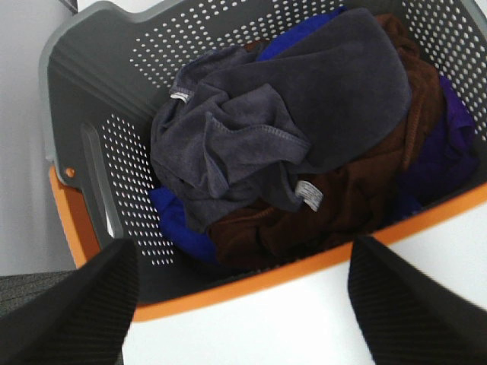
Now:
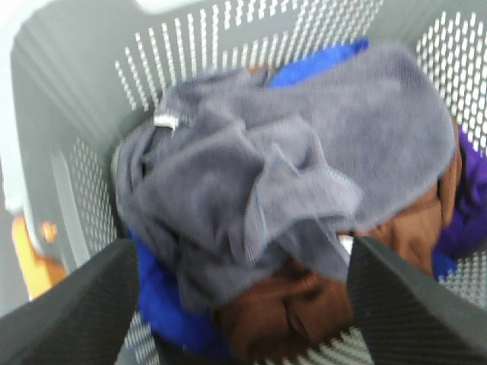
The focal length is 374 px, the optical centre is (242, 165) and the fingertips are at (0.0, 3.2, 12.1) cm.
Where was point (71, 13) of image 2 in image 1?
[85, 33]
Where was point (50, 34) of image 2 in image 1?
[74, 49]
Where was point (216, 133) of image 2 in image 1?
[200, 105]
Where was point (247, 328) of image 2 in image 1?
[224, 244]
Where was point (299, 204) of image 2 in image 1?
[251, 155]
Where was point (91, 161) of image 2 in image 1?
[128, 129]
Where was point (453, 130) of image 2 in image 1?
[408, 84]
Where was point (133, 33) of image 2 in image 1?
[134, 38]
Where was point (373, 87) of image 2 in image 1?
[338, 51]
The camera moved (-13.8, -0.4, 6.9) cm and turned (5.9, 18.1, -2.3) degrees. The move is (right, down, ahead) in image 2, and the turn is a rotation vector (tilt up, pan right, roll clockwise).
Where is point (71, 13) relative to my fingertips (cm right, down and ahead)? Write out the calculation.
Match in image 1: (85, 33)
Lens distortion: small
Corrected for the turn = (85, 33) rotated by (-5.9, -18.1, 2.3) degrees = (-66, 43)
Shift in x = -66 − 71 = -137 px
Pixels from centre = -66 − 242 = -308 px
Depth = (focal length × move right − pixels from centre × move ahead) ÷ shift = (374 × (-13.8) − (-308) × 6.9) ÷ (-137) = (-5161.2 − (-2125.2)) ÷ (-137) = -3036 ÷ (-137) = 22.2 cm
Right of the camera = (x − centre x) × depth ÷ focal length = (71 − 242) × 22.2 ÷ 374 = -10.2 cm
Down from the camera = (y − centre y) × depth ÷ focal length = (13 − 165) × 22.2 ÷ 374 = -9.0 cm
From the fingertips = (right, down, depth) − fingertips = (-10.2, -9.0, 22.2) − (0.0, 3.2, 12.1) = (-10.2, -12.2, 10.1) cm
Between the fingers? no
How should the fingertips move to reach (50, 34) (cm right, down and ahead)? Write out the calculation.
Match in image 1: (74, 49)
Lens distortion: small
Corrected for the turn = (74, 49) rotated by (-5.9, -18.1, 2.3) degrees = (-84, 59)
Shift in x = -84 − 50 = -134 px
Pixels from centre = -84 − 242 = -326 px
Depth = (focal length × move right − pixels from centre × move ahead) ÷ shift = (374 × (-13.8) − (-326) × 6.9) ÷ (-134) = (-5161.2 − (-2249.4)) ÷ (-134) = -2911.8 ÷ (-134) = 21.7 cm
Right of the camera ≈ -11.0 cm
Down from the camera ≈ -7.5 cm
From the fingertips = (right, down, depth) − fingertips = (-11.0, -7.5, 21.7) − (0.0, 3.2, 12.1) = (-11.0, -10.7, 9.6) cm
Between the fingers? no
